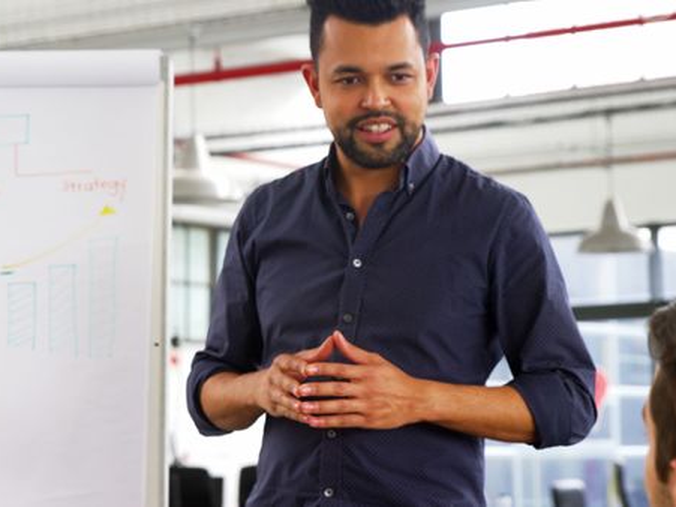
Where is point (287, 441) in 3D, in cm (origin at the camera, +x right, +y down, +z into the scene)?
(-8, 28, 211)

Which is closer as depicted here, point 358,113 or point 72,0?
point 358,113

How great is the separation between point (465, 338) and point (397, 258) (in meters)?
0.16

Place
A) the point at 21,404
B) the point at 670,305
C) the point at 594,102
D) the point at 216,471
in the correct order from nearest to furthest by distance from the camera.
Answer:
1. the point at 670,305
2. the point at 21,404
3. the point at 594,102
4. the point at 216,471

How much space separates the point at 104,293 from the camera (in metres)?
2.65

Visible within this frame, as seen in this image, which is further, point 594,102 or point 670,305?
point 594,102

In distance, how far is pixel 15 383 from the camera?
2.65 meters

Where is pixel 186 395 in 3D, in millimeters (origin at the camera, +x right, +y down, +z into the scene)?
(-252, 236, 2317)

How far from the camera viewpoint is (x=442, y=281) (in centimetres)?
206

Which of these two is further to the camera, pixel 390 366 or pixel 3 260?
pixel 3 260

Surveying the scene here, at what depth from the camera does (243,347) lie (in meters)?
2.28

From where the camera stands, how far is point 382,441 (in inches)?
80.3

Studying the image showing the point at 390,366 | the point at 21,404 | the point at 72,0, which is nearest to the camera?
the point at 390,366

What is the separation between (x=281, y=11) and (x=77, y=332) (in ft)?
14.7

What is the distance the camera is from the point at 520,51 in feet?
27.9

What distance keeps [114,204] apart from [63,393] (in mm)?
372

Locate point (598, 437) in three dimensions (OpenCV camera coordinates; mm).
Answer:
(2626, 1849, 14006)

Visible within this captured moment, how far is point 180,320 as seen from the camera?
46.1 feet

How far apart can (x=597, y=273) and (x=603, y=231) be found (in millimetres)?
6288

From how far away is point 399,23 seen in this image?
6.82 feet

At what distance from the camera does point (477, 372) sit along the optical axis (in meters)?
2.09

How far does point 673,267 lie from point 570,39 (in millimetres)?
6417

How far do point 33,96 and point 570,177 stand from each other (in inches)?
429
